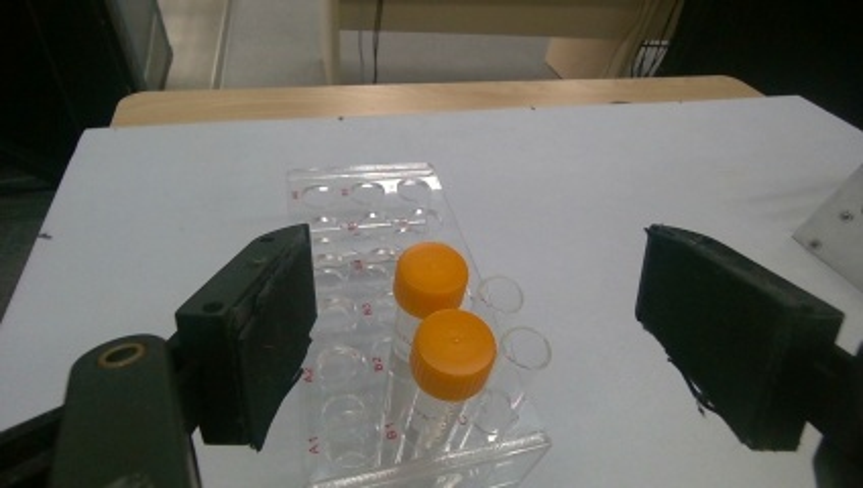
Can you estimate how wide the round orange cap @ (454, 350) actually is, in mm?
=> Maybe 20 mm.
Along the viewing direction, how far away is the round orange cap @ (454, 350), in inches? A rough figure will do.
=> That's 4 in.
